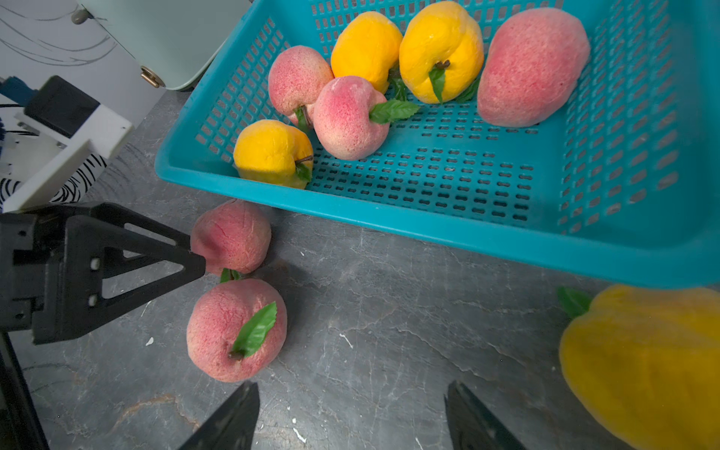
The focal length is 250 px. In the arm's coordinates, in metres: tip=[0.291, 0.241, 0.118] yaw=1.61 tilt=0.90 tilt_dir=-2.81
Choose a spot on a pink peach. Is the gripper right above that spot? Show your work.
Pink peach: at (351, 136)
Where the gripper would land: (404, 350)
Error right in the image ≈ -0.031 m
Error up in the image ≈ 0.165 m
Image right, in the arm's axes = (cos(yaw), sin(yaw)) = (cos(1.61), sin(1.61)) = (-0.039, 0.999)
Image up, in the arm's axes = (-sin(yaw), cos(yaw)) = (-0.999, -0.039)
Move = error right * image right + error up * image up = -0.031 * (-0.039, 0.999) + 0.165 * (-0.999, -0.039) = (-0.164, -0.037) m
New position = tip + move = (0.291, 0.241) + (-0.164, -0.037) = (0.127, 0.204) m
Length of the move = sqrt((-0.164)^2 + (-0.037)^2) = 0.168 m
Lined up (within 0.02 m)? 0.168 >= 0.02, so no
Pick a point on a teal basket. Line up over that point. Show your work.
Teal basket: at (588, 192)
Where the gripper would land: (404, 350)
Error right in the image ≈ 0.126 m
Error up in the image ≈ 0.089 m
Image right, in the arm's axes = (cos(yaw), sin(yaw)) = (cos(1.61), sin(1.61)) = (-0.039, 0.999)
Image up, in the arm's axes = (-sin(yaw), cos(yaw)) = (-0.999, -0.039)
Move = error right * image right + error up * image up = 0.126 * (-0.039, 0.999) + 0.089 * (-0.999, -0.039) = (-0.094, 0.122) m
New position = tip + move = (0.291, 0.241) + (-0.094, 0.122) = (0.197, 0.363) m
Length of the move = sqrt((-0.094)^2 + 0.122^2) = 0.154 m
Lined up to begin with (within 0.02 m)? 0.154 >= 0.02, so no
